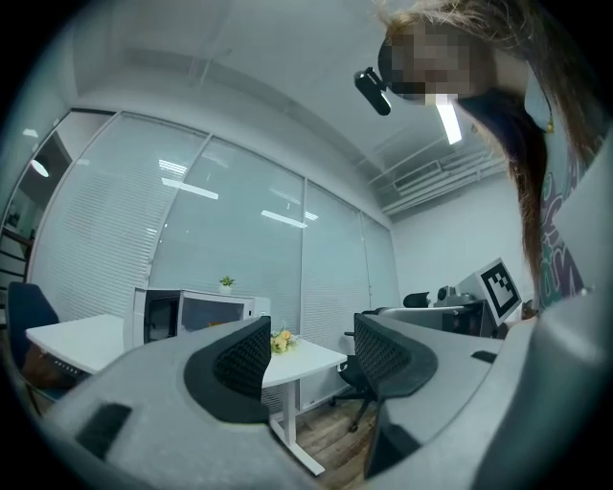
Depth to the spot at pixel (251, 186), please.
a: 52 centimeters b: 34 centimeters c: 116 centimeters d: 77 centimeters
c
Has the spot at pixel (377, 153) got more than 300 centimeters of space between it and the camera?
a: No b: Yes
a
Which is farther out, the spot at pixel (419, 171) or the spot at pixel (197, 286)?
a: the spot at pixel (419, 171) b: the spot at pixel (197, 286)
a
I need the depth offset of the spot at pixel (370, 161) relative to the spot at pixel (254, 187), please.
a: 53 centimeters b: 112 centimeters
b
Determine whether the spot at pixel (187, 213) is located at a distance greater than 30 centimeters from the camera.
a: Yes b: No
a
